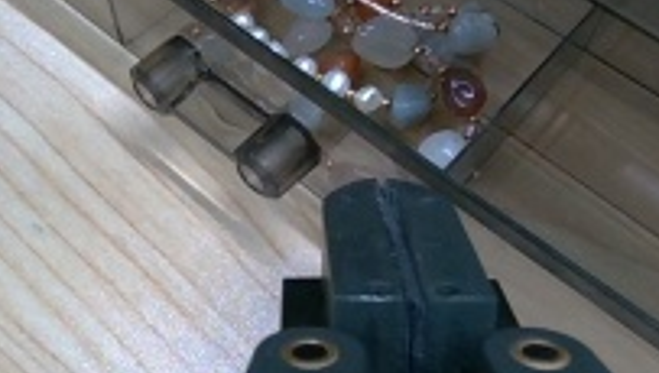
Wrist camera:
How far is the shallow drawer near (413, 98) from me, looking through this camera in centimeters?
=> Approx. 13.5 centimeters.
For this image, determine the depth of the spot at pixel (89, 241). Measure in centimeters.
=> Approx. 12.7 centimeters.
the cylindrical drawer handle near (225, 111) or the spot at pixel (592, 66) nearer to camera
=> The cylindrical drawer handle near (225, 111).
